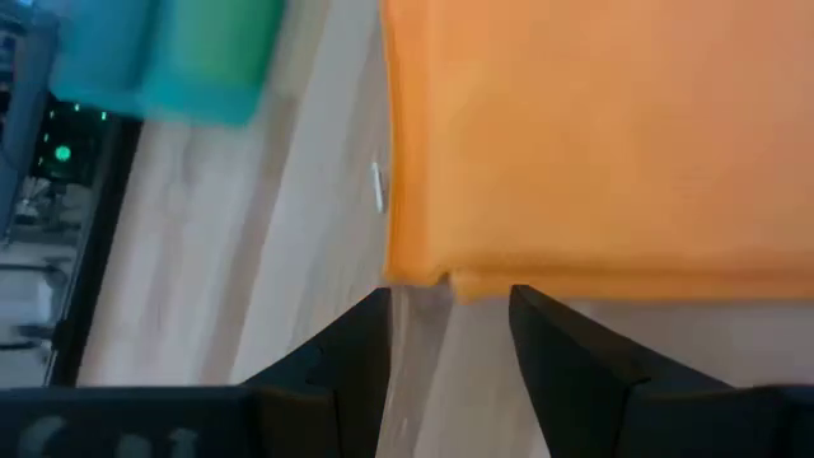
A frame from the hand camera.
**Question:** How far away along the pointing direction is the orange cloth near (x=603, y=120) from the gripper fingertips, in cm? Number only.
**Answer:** 4.1

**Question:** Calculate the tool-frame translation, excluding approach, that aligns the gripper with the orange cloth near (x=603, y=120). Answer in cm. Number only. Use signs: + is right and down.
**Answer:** (+5.2, -4.4)

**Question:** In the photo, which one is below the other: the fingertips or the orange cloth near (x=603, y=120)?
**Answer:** the fingertips

